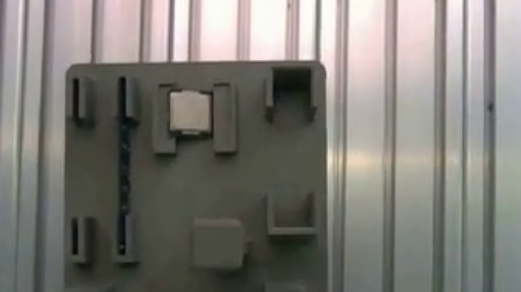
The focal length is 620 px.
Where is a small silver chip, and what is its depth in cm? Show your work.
Location: (187, 104)
Edge pixels: (190, 90), (190, 133)
Size in the image = 133 - 90 = 43 px
Real size ≈ 3.4 cm
Depth = focal length · real size / size in the image = 620 · 3.4 / 43 = 49.0 cm
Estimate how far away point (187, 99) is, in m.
0.48
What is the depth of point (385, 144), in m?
0.50
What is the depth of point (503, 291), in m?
0.49
